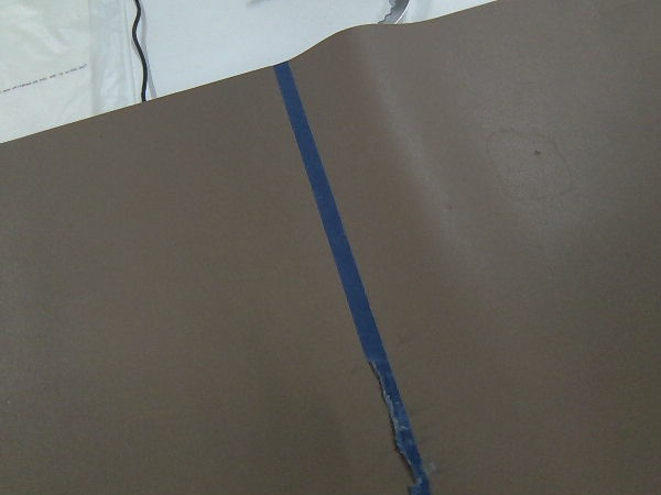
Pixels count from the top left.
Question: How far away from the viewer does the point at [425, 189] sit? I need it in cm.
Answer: 28 cm

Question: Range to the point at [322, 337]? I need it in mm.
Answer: 256 mm

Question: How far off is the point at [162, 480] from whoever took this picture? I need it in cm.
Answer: 24 cm

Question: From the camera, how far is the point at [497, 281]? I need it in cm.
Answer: 26 cm

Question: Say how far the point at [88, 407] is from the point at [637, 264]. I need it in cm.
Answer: 28 cm

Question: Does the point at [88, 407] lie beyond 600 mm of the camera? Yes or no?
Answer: no

